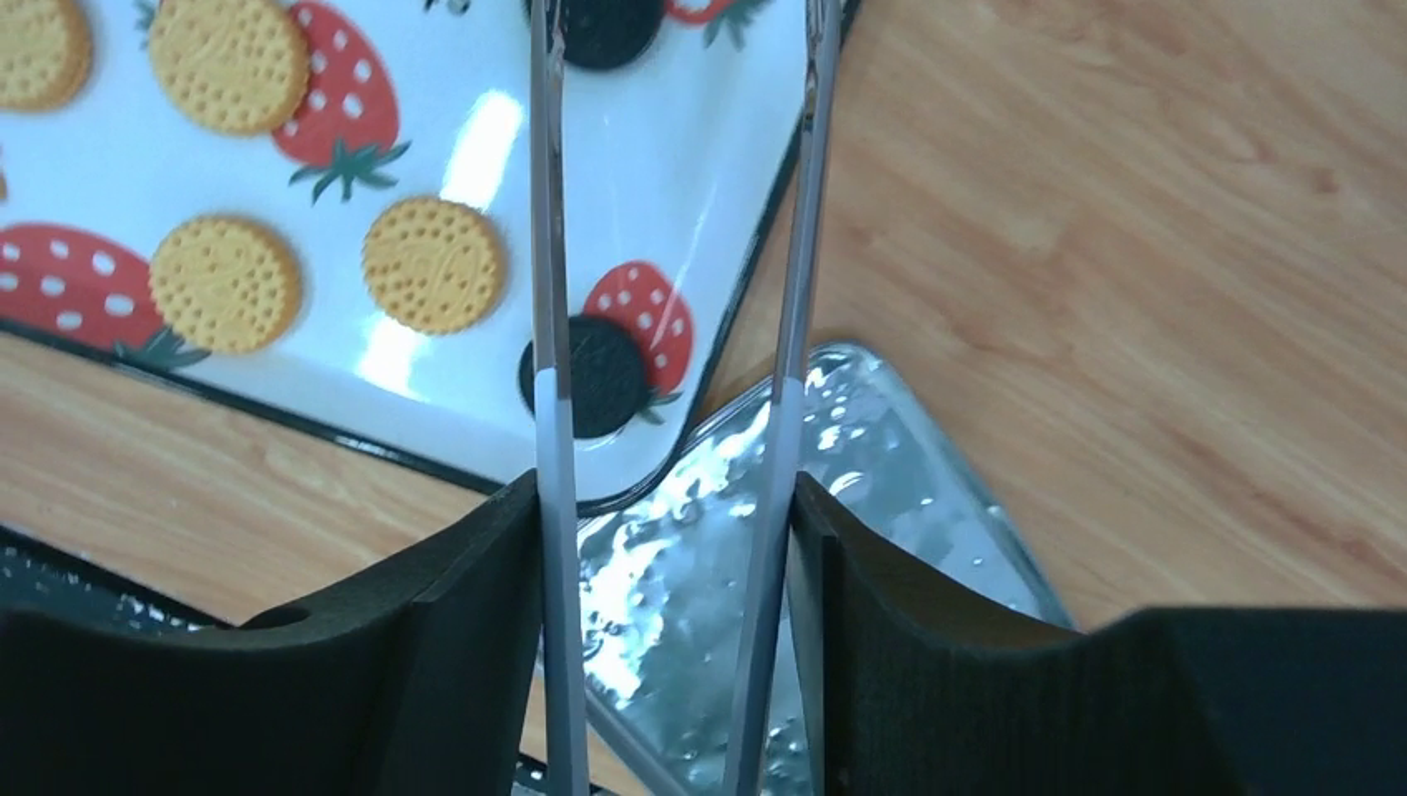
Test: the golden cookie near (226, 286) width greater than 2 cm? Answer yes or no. Yes
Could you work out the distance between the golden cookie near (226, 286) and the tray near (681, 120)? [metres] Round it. 0.17
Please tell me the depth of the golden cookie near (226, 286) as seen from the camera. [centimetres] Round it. 25
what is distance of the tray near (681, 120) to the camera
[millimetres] 252
